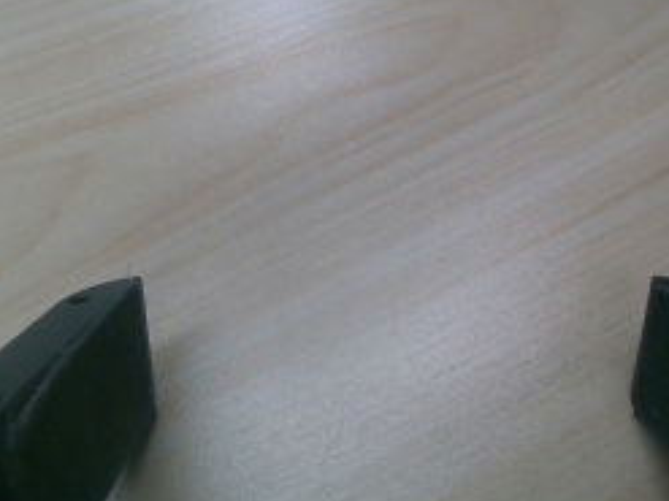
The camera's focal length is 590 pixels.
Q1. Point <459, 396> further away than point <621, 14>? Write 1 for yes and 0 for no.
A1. 0

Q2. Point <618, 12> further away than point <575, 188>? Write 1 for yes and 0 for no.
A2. 1

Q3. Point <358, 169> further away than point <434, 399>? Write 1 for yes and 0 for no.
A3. 1

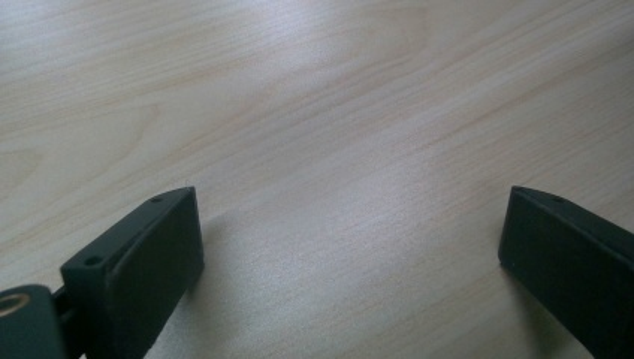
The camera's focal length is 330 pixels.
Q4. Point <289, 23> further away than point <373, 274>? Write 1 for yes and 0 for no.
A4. 1

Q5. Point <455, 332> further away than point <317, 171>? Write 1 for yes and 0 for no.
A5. 0

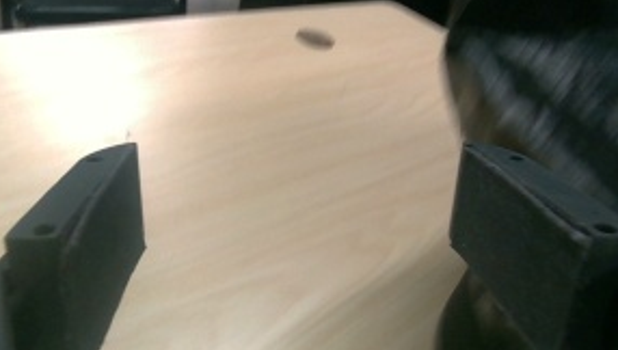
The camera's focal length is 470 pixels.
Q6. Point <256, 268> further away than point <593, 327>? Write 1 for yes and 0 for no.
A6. 1

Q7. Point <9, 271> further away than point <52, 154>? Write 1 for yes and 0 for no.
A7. 0

